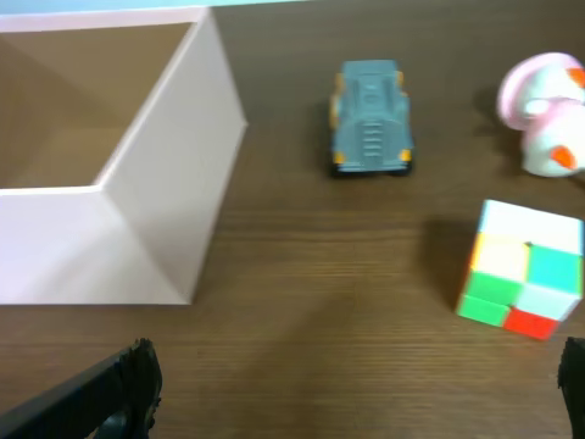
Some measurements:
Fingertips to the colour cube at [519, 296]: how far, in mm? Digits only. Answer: 132
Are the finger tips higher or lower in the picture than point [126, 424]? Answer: Higher
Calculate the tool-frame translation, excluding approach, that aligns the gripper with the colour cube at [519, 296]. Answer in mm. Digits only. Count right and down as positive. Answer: 84, 46
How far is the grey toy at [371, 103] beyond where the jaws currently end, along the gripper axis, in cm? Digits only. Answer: 19
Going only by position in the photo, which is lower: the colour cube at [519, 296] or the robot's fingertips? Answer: The robot's fingertips
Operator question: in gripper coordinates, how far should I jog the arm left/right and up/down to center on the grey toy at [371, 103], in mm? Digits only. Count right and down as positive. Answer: 13, -32
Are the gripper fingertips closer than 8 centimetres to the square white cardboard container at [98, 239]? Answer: No
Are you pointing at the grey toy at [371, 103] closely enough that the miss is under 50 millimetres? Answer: Yes
